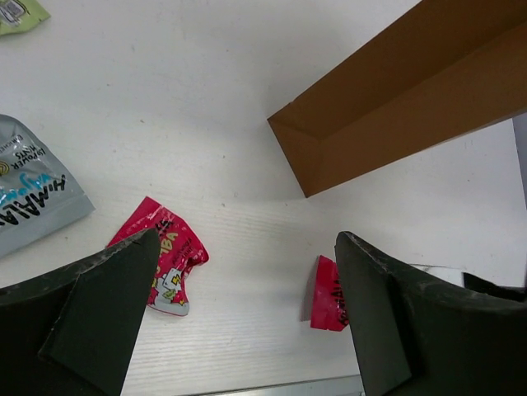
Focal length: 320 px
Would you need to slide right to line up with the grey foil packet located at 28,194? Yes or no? No.
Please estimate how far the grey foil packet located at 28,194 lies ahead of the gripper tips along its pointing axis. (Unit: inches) About 3.6 in.
